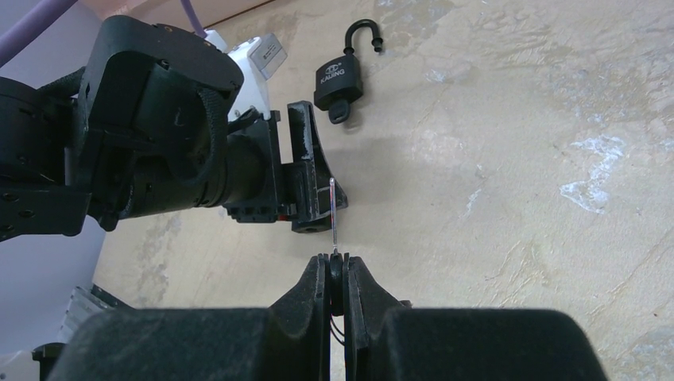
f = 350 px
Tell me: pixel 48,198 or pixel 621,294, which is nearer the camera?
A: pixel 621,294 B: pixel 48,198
B
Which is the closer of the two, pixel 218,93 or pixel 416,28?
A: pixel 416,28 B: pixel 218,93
B
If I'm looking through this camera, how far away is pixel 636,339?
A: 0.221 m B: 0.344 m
A
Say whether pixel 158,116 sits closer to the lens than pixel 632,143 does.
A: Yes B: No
A
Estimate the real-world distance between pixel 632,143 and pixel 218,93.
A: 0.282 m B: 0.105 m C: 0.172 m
A
